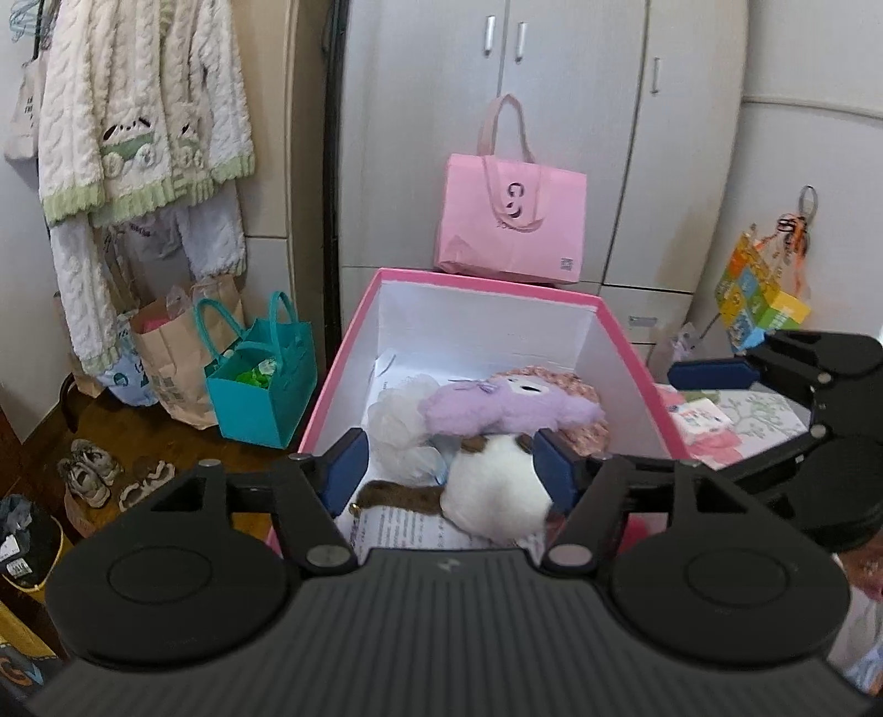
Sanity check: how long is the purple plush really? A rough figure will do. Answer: Maybe 0.11 m.
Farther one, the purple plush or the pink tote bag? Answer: the pink tote bag
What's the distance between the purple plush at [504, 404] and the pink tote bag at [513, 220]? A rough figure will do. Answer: Close to 0.67 m.
